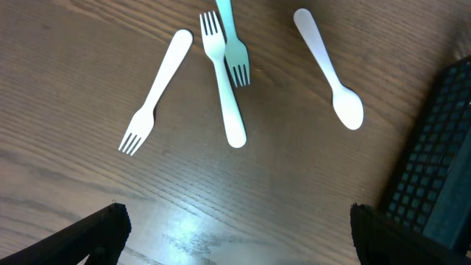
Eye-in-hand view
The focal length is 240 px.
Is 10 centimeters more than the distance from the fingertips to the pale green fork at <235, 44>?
no
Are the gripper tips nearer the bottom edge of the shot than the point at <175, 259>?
no
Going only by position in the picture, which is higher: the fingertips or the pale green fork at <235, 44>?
the pale green fork at <235, 44>
